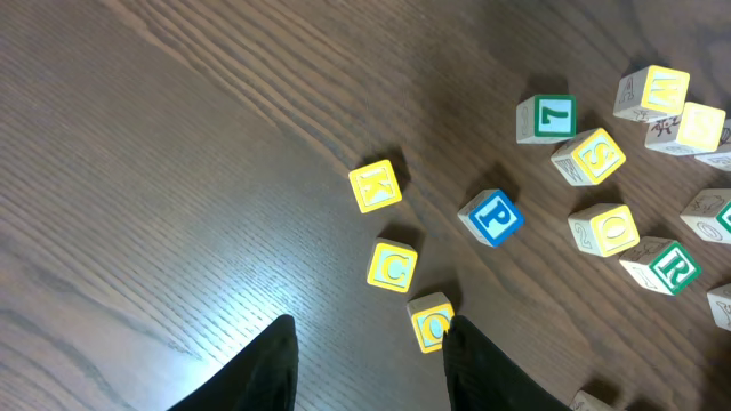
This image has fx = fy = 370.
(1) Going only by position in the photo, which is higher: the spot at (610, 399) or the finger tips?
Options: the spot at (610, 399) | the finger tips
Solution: the finger tips
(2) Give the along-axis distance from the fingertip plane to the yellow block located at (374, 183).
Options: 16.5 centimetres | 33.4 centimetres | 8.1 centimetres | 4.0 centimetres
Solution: 16.5 centimetres
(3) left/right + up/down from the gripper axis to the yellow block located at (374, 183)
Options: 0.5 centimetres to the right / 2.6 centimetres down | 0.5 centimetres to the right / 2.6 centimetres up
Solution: 0.5 centimetres to the right / 2.6 centimetres down
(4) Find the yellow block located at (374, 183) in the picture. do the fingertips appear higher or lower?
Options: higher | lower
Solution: lower
